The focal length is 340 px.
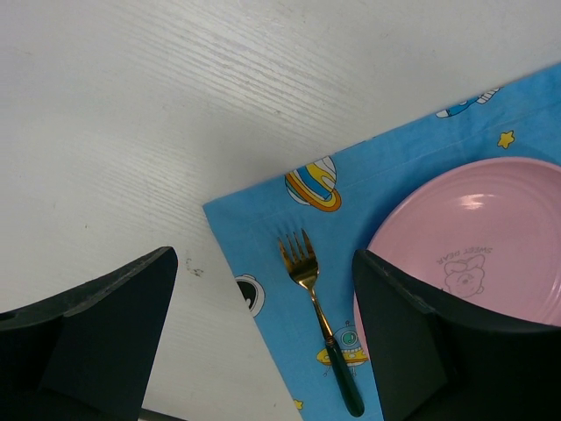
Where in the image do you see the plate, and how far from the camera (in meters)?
[473, 246], 0.263 meters

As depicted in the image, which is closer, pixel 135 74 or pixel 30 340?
pixel 30 340

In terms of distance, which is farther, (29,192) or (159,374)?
(159,374)

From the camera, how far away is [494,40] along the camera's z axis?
0.746 feet

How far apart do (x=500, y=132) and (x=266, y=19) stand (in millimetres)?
182

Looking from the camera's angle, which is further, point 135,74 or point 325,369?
point 325,369

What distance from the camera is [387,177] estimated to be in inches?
9.70

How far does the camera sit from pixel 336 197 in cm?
24.8

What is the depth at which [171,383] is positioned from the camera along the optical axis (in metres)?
0.28

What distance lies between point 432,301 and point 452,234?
19.5cm

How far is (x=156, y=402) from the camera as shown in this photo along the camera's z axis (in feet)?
0.94

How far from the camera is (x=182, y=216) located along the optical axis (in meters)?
0.24

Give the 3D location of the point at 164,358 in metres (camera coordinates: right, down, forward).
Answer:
(-0.092, 0.115, 0.276)

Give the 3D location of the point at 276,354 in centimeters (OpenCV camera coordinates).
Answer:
(-0.1, 11.5, 28.3)

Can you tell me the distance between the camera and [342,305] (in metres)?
0.27

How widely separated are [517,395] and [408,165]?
0.687 ft

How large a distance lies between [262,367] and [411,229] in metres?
0.17

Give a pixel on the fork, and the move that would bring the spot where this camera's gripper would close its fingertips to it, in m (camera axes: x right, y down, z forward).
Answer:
(312, 288), offset (0.033, 0.040, 0.117)

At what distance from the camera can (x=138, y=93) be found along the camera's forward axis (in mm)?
220
